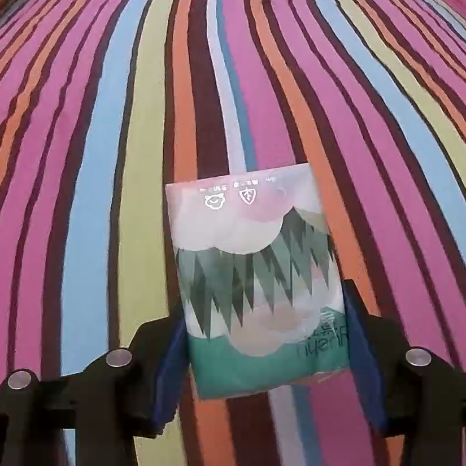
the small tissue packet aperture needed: 4.6 centimeters
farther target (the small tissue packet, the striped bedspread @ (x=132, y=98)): the striped bedspread
